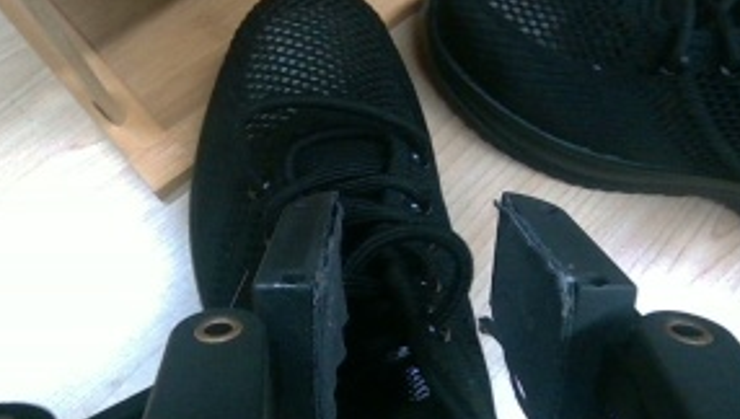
Q: For this photo, is the point at (x=547, y=249) or the point at (x=120, y=156) closer to the camera? Use a full sentence.
A: The point at (x=547, y=249) and the point at (x=120, y=156) differ in depth, and the closer of them is the point at (x=547, y=249).
Q: I'm trying to tell which is farther from the camera, the point at (x=591, y=355) or the point at (x=278, y=117). Use a full sentence.
A: Seen from the camera, of the point at (x=591, y=355) and the point at (x=278, y=117) the further one is the point at (x=278, y=117).
Q: I'd like the distance from the camera to the point at (x=177, y=42). In mm, please. Roughly is fine. Use a full sentence.
A: From the look of it, the point at (x=177, y=42) is 267 mm from the camera.
Q: Depth estimate for the point at (x=76, y=177), please. In mm, please. Roughly is fine. Use a full sentence.
A: The point at (x=76, y=177) appears at a camera distance of 246 mm.
